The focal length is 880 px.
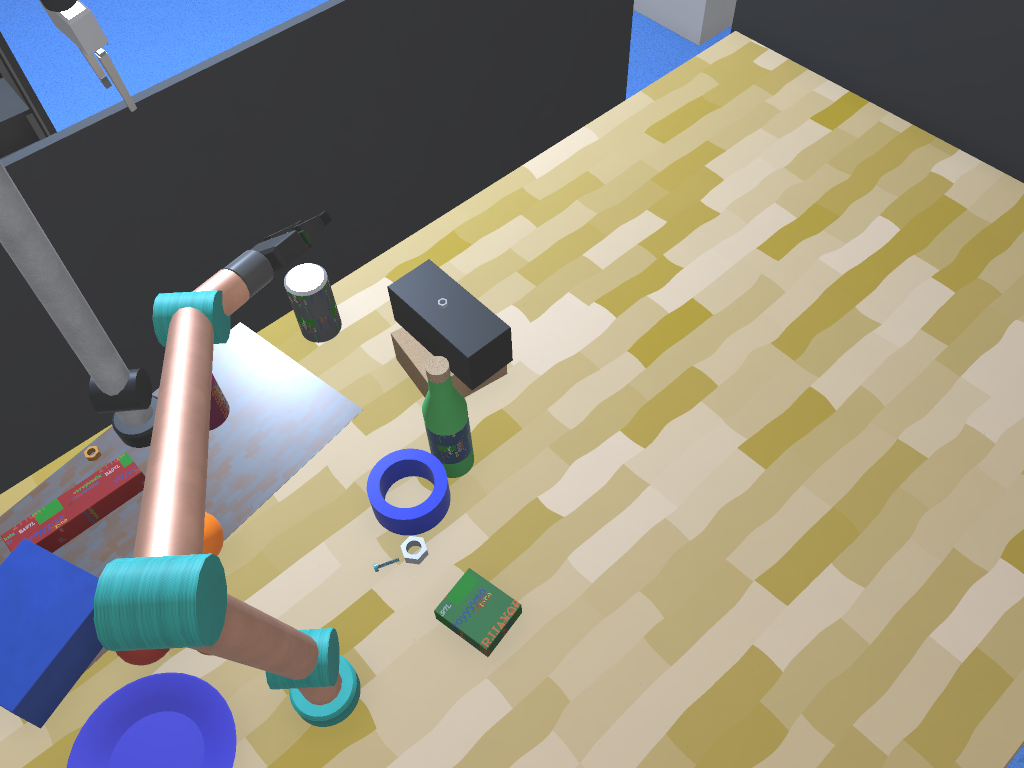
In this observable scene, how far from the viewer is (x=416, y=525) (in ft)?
3.888

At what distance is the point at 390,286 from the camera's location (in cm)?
127.7

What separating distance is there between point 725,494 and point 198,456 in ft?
2.458

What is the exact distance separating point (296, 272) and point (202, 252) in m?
0.410

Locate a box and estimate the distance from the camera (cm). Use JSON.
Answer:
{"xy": [43, 630], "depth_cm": 107.0}

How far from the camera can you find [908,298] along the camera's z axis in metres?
1.420

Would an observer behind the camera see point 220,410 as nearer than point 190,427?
No

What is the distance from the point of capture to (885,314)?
1402 millimetres

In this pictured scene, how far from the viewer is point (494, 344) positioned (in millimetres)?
1223

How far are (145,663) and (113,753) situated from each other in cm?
10.6

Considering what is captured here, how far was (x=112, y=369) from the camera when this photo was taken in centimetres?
118.6

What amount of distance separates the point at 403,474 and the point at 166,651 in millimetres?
379

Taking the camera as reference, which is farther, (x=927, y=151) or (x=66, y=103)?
(x=66, y=103)

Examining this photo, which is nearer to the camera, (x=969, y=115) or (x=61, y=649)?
(x=61, y=649)

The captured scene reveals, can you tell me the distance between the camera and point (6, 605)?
3.577 feet

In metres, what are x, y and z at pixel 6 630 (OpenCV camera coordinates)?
(-0.618, 0.302, 1.071)

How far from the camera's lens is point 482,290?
146.1 centimetres

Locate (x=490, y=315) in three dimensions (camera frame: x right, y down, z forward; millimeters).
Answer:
(-30, -97, 1239)
